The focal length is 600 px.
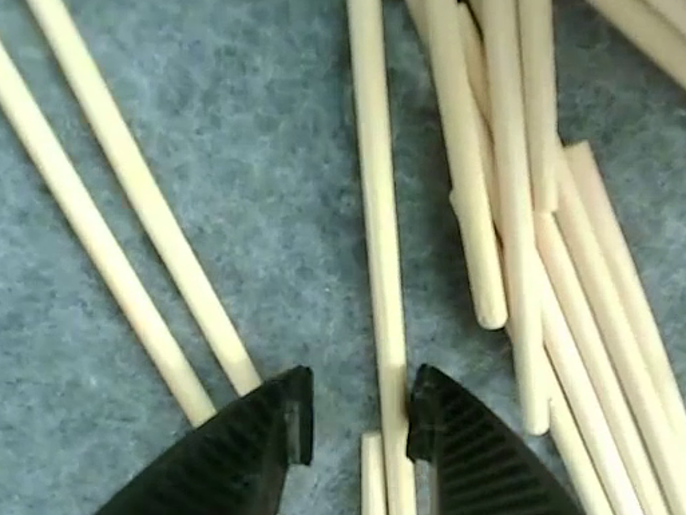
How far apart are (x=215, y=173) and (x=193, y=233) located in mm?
13

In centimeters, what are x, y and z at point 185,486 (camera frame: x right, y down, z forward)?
(-2.4, 3.4, 9.0)

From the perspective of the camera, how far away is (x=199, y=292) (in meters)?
0.12

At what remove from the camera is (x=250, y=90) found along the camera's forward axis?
0.12 meters

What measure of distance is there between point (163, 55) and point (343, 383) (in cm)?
7.4

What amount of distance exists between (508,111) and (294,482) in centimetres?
8.9

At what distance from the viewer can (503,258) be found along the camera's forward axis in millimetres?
120

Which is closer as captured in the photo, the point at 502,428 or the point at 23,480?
the point at 502,428

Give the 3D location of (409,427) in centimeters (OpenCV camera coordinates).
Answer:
(1.3, 3.2, 11.4)

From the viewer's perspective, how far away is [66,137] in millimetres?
118

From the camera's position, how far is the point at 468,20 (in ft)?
0.36

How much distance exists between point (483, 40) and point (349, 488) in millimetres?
96

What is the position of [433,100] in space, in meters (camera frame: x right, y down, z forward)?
(0.017, -0.030, 0.115)

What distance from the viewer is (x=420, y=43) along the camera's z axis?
4.45 inches

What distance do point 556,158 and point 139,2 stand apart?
83 millimetres

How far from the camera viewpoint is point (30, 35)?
0.12 m

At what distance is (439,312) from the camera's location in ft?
0.41

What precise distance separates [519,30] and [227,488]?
92 millimetres

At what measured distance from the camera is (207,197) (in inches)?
4.74

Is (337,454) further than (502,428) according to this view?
Yes
